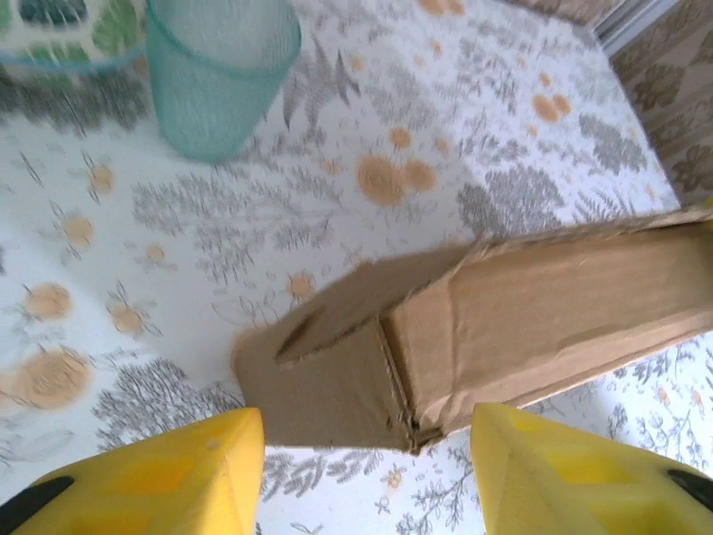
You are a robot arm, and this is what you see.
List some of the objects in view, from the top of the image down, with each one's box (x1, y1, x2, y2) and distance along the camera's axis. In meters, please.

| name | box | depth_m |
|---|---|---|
| teal plastic cup | [146, 0, 301, 163] | 0.202 |
| green patterned plate | [0, 0, 145, 86] | 0.261 |
| brown cardboard box | [233, 207, 713, 453] | 0.119 |

